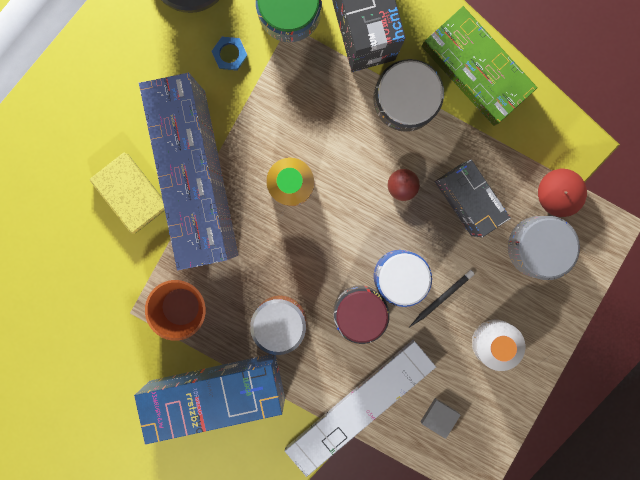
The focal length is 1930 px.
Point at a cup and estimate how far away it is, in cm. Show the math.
Pixel: (175, 310)
Edges: (175, 280), (175, 340)
Apparent size = 340 - 280 = 60 px
Real size ≈ 7.4 cm
Depth = focal length · real size / apparent size = 1930 · 7.4 / 60 = 238.0 cm
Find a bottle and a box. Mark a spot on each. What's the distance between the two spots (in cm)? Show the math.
Bottle: pixel (290, 181), depth ≈ 222.8 cm
Box: pixel (188, 171), depth ≈ 209.6 cm
Gap across the image ≈ 10.9 cm
Depth gap = 222.8 - 209.6 = 13.2 cm
Distance = √(gap across the image² + depth gap²) = √(10.9² + 13.2²) = 17.1 cm
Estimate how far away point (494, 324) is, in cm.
231.4
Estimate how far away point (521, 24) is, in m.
3.202
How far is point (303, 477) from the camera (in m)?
2.399
